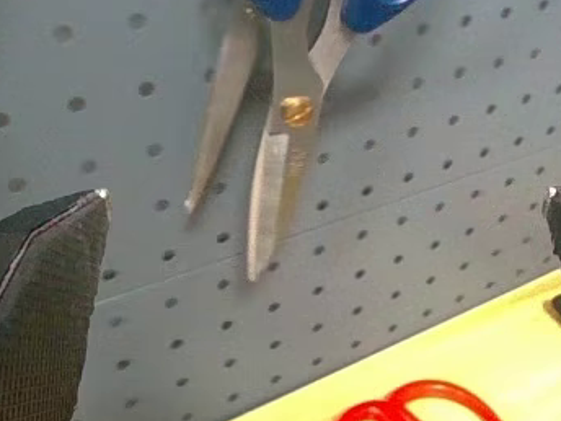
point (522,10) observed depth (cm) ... 29.0
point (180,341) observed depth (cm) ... 30.0
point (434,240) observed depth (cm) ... 34.8
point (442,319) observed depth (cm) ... 38.7
